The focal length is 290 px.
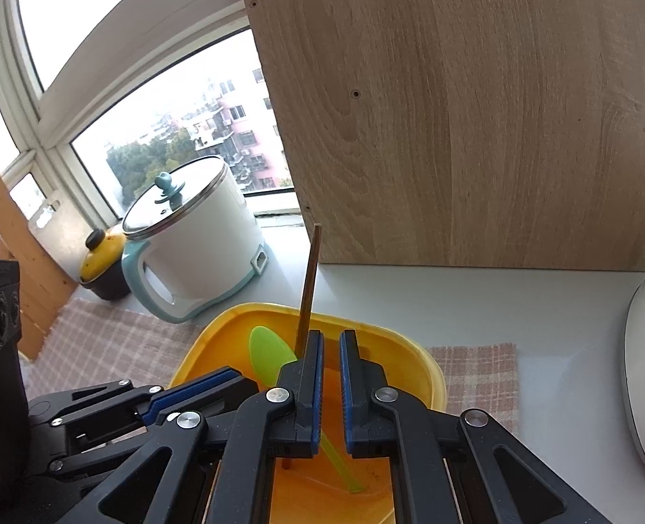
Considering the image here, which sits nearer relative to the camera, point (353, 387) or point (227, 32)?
point (353, 387)

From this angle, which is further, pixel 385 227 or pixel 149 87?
pixel 149 87

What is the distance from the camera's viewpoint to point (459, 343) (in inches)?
10.18

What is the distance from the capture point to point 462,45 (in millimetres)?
173

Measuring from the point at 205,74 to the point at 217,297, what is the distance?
342 mm

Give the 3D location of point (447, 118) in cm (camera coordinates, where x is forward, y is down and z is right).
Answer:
(22.2, -13.1, 11.3)

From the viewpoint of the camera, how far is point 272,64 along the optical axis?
235 mm

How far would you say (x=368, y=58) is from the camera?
0.209 meters

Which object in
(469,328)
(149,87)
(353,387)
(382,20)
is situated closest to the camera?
(353,387)

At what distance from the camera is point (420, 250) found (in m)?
0.325

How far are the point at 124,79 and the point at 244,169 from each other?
0.284 m

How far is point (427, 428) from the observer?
6.3 centimetres

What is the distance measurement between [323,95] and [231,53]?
20.7 centimetres

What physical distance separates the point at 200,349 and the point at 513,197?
12.14 inches

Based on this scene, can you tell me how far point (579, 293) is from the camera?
0.241 metres

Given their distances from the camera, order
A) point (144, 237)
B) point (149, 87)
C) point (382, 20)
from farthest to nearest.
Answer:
point (149, 87) > point (144, 237) > point (382, 20)

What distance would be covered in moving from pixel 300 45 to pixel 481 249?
0.289 meters

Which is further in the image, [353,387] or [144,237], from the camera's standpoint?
[144,237]

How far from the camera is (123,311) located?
43.5 centimetres

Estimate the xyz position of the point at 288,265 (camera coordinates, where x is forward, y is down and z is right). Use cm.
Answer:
(40.3, 0.5, -4.8)

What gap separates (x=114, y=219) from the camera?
673 millimetres

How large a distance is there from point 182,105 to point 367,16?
36.1 cm

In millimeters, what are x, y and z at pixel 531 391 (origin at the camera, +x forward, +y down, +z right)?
(198, 122, 195)
